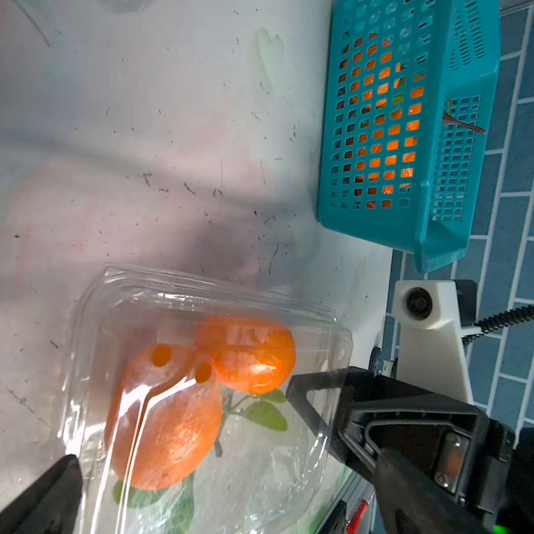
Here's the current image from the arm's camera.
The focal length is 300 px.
**Question:** how far do my fingers have to go to hit the teal basket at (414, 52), each way
Roughly is fine.
**Answer:** right 14 centimetres, then up 13 centimetres, then forward 21 centimetres

